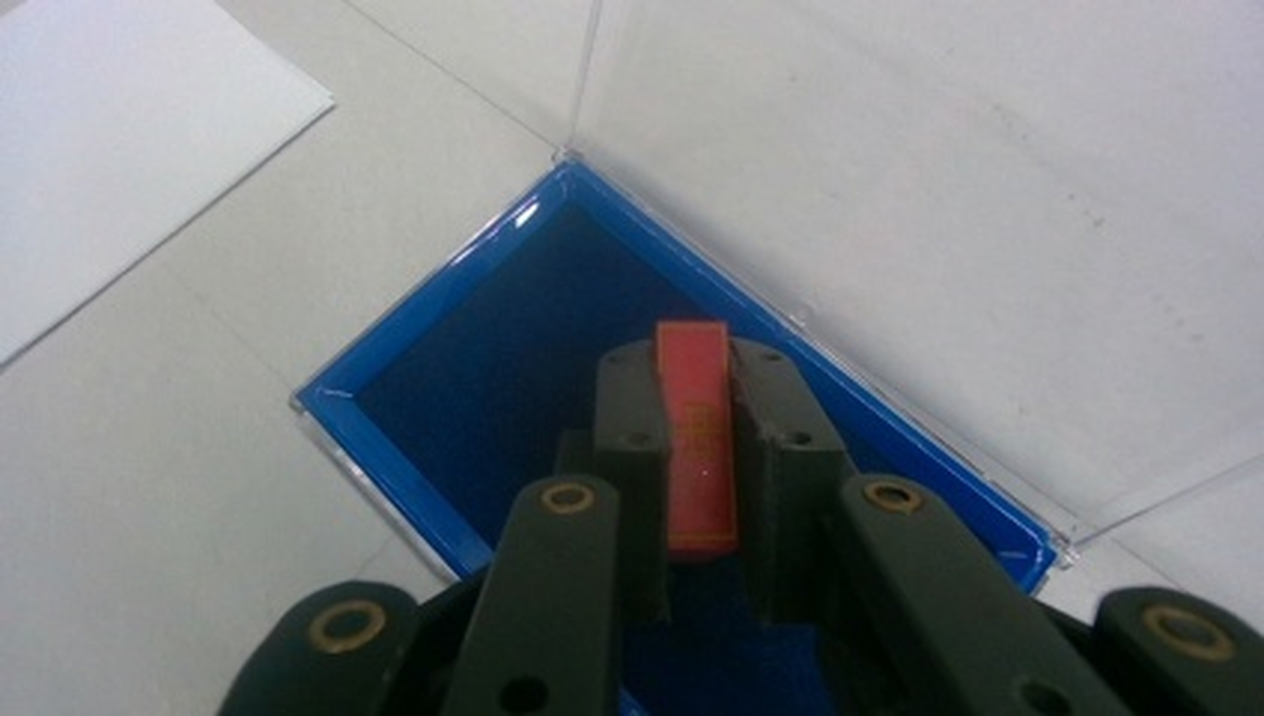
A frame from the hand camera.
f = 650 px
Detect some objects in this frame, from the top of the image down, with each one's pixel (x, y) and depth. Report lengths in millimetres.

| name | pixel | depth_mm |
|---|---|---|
| white paper sheet | [123, 120] | 185 |
| blue tray | [460, 398] | 136 |

